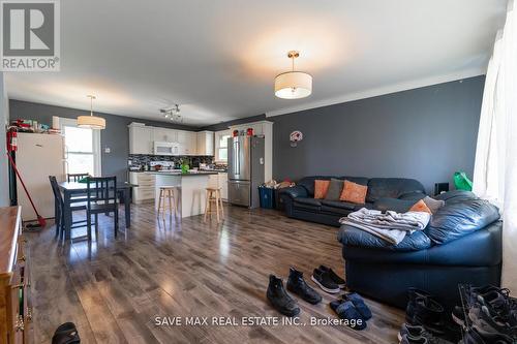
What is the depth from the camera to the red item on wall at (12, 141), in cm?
381.5
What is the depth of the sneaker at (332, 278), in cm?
214.1
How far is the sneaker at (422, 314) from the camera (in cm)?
152.0
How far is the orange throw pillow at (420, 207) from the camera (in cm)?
230.3
